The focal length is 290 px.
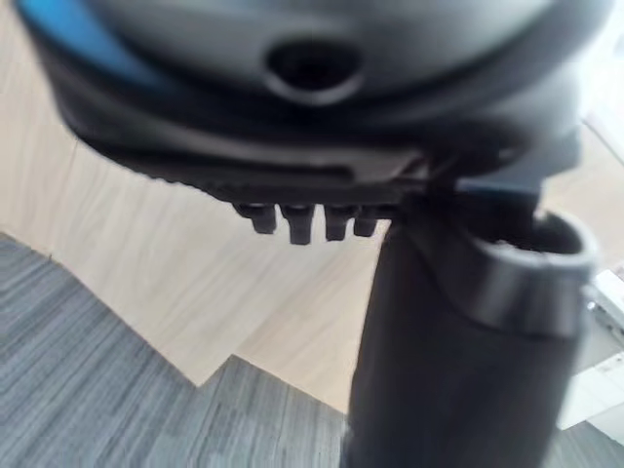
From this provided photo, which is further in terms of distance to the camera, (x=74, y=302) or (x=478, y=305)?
(x=74, y=302)

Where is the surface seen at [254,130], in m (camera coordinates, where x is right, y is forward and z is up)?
(-0.021, 0.088, 0.037)

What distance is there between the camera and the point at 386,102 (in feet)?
0.27

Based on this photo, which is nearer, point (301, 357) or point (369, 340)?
point (369, 340)

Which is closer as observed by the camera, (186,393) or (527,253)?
(527,253)

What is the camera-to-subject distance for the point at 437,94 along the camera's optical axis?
0.08m

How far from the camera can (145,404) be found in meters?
0.57

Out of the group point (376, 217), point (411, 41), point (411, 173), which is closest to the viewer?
point (411, 41)

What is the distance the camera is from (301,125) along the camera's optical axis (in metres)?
0.09

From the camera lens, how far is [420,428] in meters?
0.07

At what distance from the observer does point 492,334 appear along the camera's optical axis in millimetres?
88

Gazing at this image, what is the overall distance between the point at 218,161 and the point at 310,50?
44 millimetres

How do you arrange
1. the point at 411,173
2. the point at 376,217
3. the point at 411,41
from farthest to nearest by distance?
the point at 376,217 > the point at 411,173 > the point at 411,41

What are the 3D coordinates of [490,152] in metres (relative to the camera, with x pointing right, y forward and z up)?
(0.054, 0.093, 0.032)

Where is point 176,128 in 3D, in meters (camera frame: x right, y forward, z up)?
(-0.046, 0.090, 0.038)

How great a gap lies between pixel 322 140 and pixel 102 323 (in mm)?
734

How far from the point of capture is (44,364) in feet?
1.68

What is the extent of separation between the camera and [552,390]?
85 mm

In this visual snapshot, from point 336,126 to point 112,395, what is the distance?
0.69 metres

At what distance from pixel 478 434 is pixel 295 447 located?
0.78m

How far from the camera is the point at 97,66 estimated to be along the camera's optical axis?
7.9 cm

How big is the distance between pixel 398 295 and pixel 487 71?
0.07 metres

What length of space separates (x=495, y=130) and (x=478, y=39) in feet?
0.09
